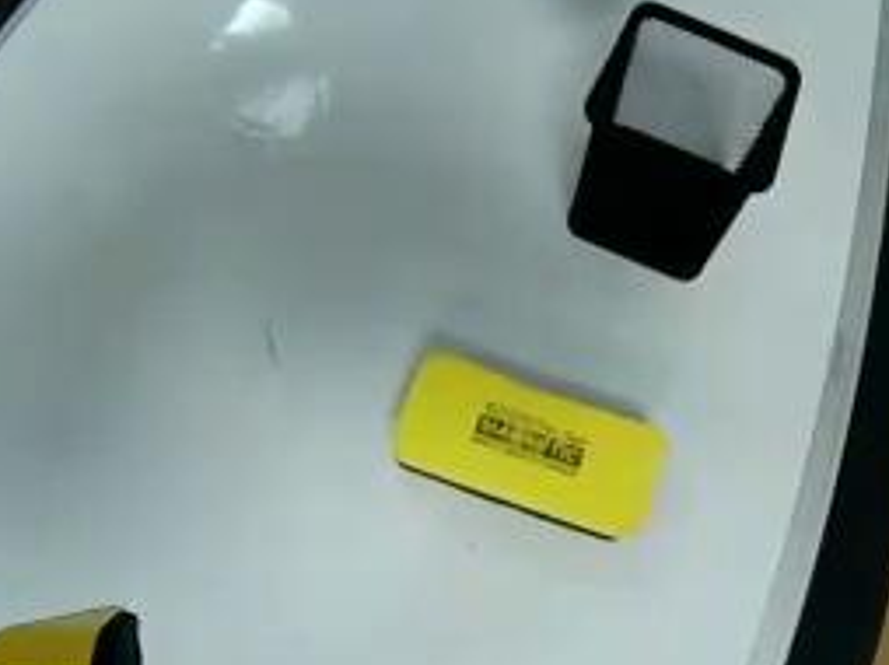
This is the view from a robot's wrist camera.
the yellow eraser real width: 4.8 centimetres
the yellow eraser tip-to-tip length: 10.9 centimetres
